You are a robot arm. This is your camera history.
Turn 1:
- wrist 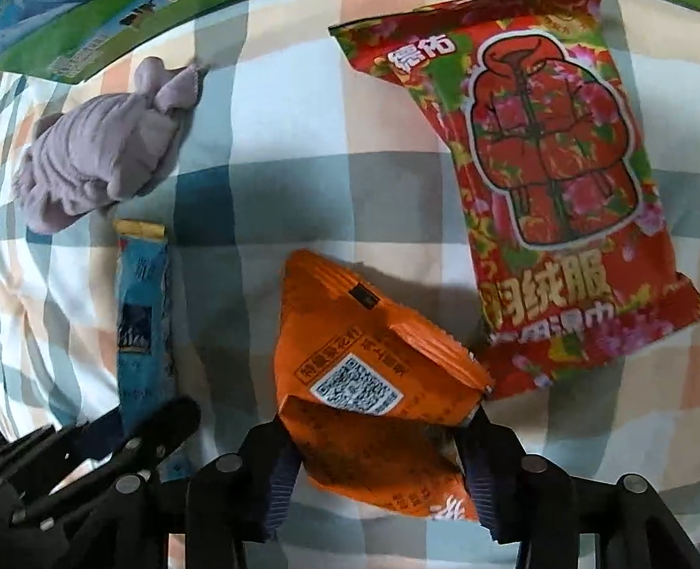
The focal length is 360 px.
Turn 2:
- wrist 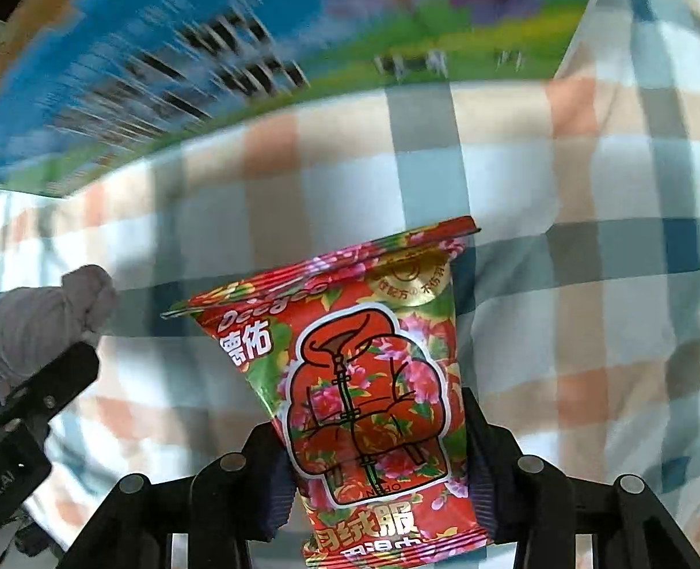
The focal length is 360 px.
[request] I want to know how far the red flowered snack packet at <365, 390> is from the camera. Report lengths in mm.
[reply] 92
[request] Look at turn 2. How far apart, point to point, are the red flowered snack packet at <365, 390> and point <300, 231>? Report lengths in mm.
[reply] 74
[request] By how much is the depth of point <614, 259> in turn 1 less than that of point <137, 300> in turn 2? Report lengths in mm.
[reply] 86
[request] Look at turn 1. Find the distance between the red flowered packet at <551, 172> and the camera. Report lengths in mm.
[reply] 80
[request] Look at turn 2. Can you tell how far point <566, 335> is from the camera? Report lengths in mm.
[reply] 126
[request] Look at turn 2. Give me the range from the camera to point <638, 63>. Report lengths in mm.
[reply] 118
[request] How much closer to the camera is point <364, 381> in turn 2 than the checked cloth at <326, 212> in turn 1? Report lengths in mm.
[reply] 22
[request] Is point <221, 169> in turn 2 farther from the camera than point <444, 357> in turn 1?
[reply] Yes
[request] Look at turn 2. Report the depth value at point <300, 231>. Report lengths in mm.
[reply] 141
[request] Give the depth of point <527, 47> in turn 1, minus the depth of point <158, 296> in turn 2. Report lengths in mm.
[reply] -83
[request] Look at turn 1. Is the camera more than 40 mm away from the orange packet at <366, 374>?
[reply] Yes
